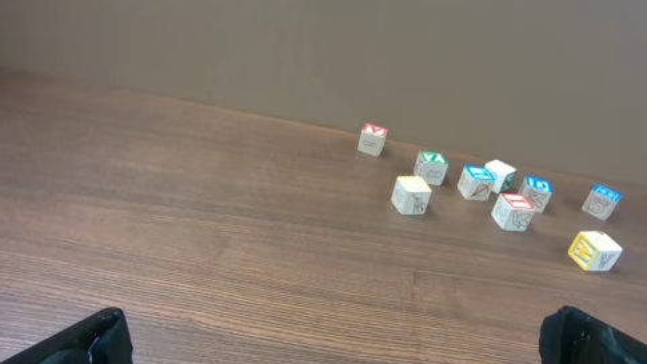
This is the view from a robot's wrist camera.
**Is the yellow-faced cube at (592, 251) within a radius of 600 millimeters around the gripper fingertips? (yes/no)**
yes

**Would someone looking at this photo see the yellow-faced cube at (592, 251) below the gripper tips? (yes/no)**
no

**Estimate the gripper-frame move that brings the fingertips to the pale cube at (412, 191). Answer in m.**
0.072 right / 0.141 down / 0.330 forward

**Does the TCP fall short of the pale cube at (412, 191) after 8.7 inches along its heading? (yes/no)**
yes

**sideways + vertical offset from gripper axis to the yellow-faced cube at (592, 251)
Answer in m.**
0.247 right / 0.182 down

